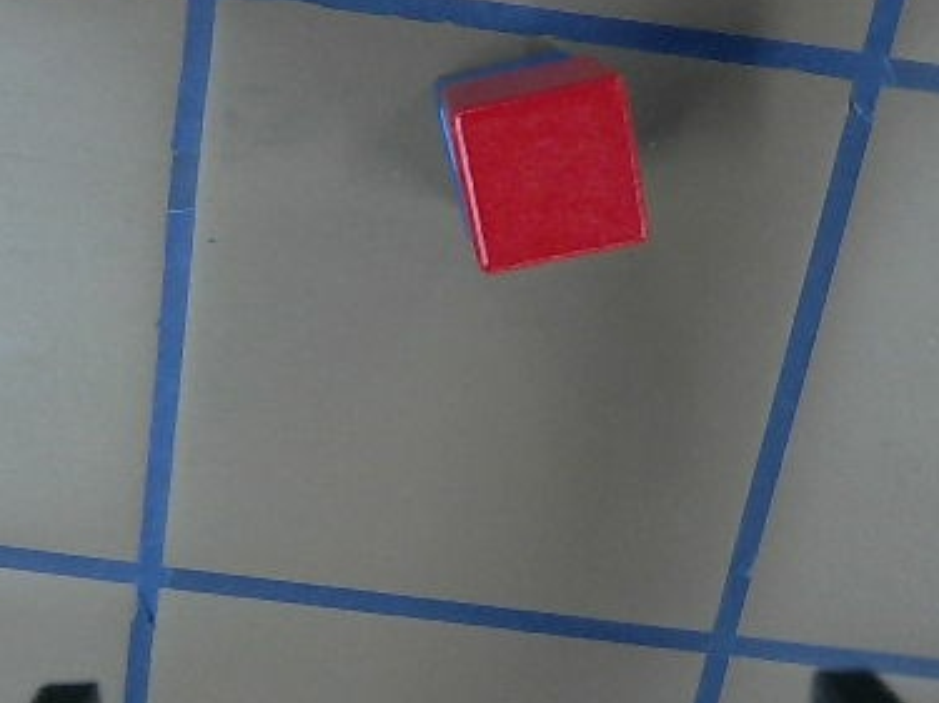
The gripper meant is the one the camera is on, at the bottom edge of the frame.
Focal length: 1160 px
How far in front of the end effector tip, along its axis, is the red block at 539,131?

6.9 in

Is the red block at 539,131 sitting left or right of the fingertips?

right

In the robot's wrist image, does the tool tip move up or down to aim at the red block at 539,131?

up

